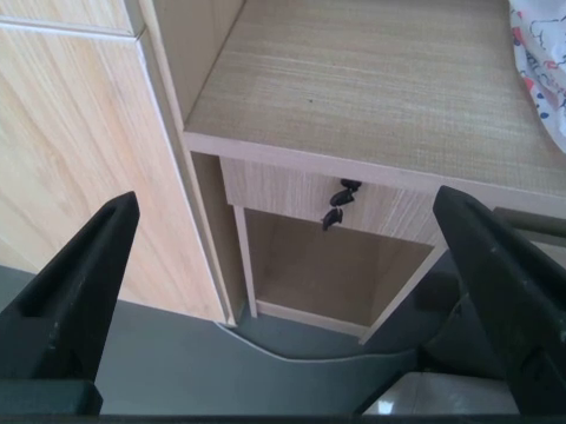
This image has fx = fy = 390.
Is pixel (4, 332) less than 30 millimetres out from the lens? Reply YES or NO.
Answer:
NO.
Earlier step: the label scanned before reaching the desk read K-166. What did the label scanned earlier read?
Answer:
The label scanned earlier read K-166.
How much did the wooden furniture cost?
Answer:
Can't tell from the photo.
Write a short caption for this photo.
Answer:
A gripper's view of light wooden furniture with a drawer and an open shelf space underneath.
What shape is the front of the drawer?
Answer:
The drawer front is a wide rectangle.
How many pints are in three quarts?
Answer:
Six pints.
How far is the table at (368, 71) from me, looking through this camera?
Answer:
446 millimetres.
